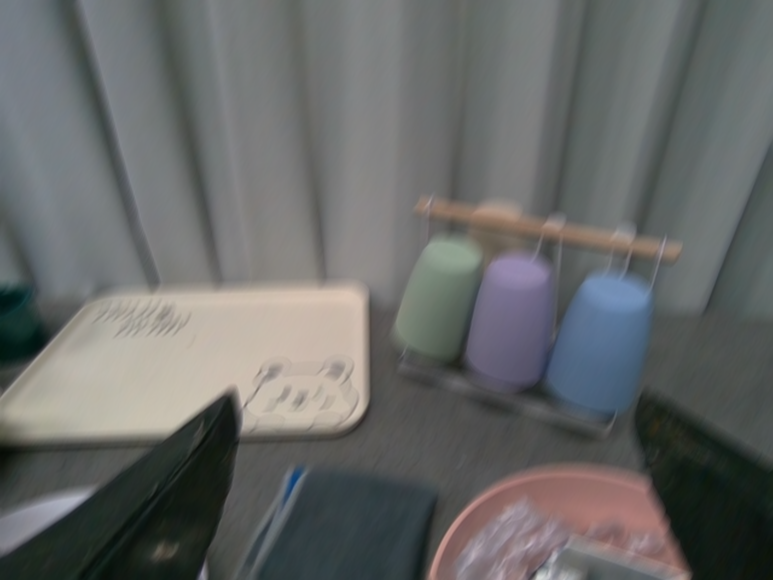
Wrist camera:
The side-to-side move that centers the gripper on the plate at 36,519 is 26.8 cm left.
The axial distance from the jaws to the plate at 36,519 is 14.5 cm.
